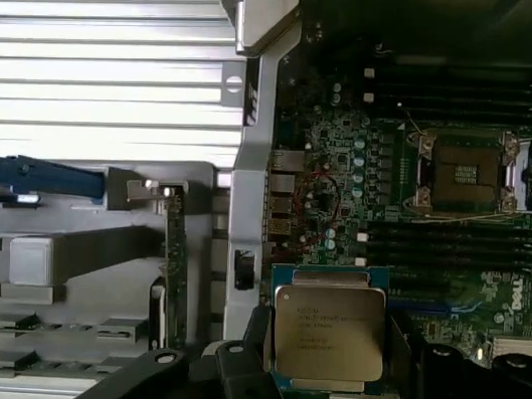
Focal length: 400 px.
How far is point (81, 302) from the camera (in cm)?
36.6
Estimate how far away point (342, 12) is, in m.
0.251
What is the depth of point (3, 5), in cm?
37.5
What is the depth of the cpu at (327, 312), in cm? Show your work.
Physical size ≈ 4.2 cm
Edges: (325, 390), (329, 268)
Apparent size = √((329 − 325)² + (390 − 268)²) = 122 px
Distance from the camera = focal length × physical size / apparent size = 400 × 4.2 / 122 = 13.8 cm
